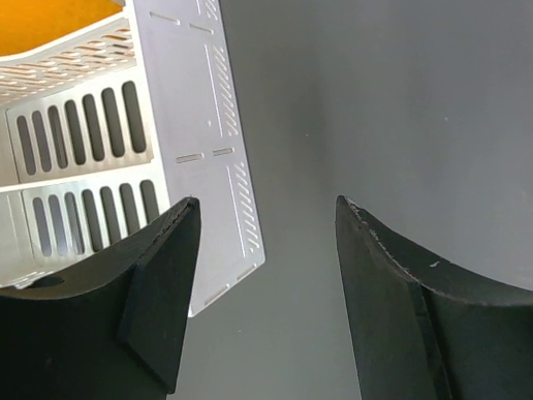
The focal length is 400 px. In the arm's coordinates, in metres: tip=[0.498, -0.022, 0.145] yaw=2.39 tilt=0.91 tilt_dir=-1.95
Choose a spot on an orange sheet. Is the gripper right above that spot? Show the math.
Orange sheet: pixel (0, 9)
Spot straight below the gripper: (349, 177)
Gap right in the image ≈ -0.199 m
Gap up in the image ≈ 0.107 m
Image right, in the arm's axes = (cos(yaw), sin(yaw)) = (cos(2.39), sin(2.39)) = (-0.731, 0.683)
Image up, in the arm's axes = (-sin(yaw), cos(yaw)) = (-0.683, -0.731)
Move = gap right × image right + gap up × image up = -0.199 × (-0.731, 0.683) + 0.107 × (-0.683, -0.731) = (0.072, -0.214) m
Target = tip + move = (0.498, -0.022) + (0.072, -0.214) = (0.570, -0.236) m
Distance to move = √(0.072² + (-0.214)²) = 0.226 m
Lined up (within 0.02 m)? 0.226 ≥ 0.02, so no
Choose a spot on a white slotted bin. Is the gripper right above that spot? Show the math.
White slotted bin: pixel (191, 92)
Spot straight below the gripper: (349, 177)
Gap right in the image ≈ -0.080 m
Gap up in the image ≈ 0.052 m
Image right, in the arm's axes = (cos(yaw), sin(yaw)) = (cos(2.39), sin(2.39)) = (-0.731, 0.683)
Image up, in the arm's axes = (-sin(yaw), cos(yaw)) = (-0.683, -0.731)
Move = gap right × image right + gap up × image up = -0.080 × (-0.731, 0.683) + 0.052 × (-0.683, -0.731) = (0.023, -0.093) m
Target = tip + move = (0.498, -0.022) + (0.023, -0.093) = (0.521, -0.115) m
Distance to move = √(0.023² + (-0.093)²) = 0.096 m
Lined up (within 0.02 m)? 0.096 ≥ 0.02, so no
